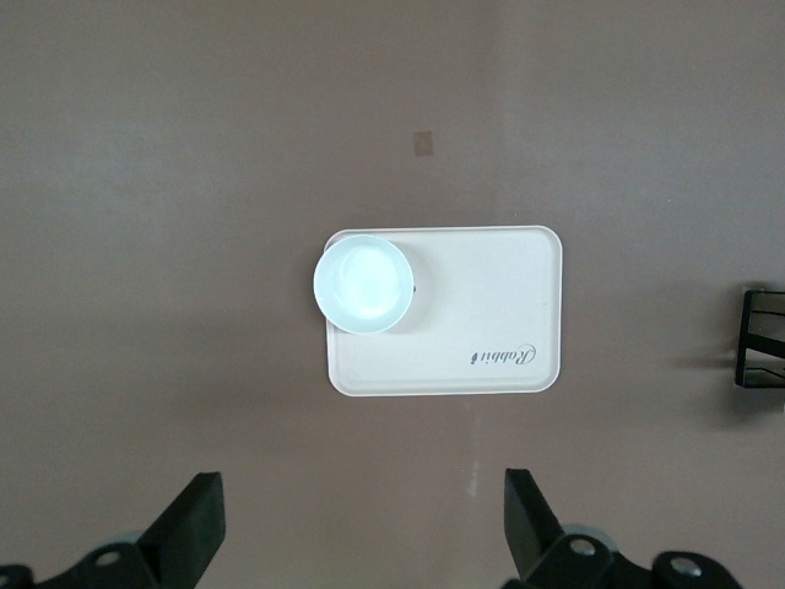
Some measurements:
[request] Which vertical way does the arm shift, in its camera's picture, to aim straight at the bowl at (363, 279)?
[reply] up
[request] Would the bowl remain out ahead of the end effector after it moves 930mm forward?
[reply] Nope.
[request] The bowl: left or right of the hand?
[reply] left
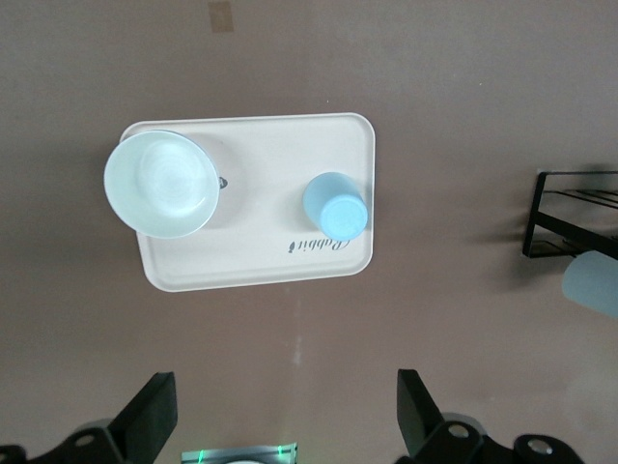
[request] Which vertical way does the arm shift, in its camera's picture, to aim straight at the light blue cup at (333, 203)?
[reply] up
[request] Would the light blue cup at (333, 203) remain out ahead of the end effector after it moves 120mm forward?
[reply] Yep.
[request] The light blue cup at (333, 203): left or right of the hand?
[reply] right
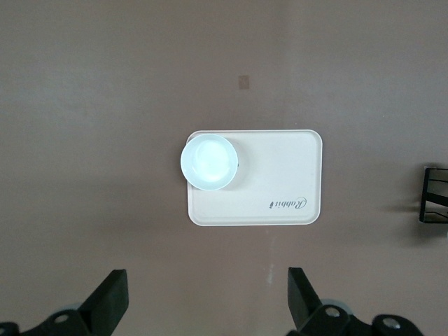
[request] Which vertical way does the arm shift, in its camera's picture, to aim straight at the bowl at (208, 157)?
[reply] up
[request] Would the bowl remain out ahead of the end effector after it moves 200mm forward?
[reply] Yep.
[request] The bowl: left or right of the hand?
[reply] left
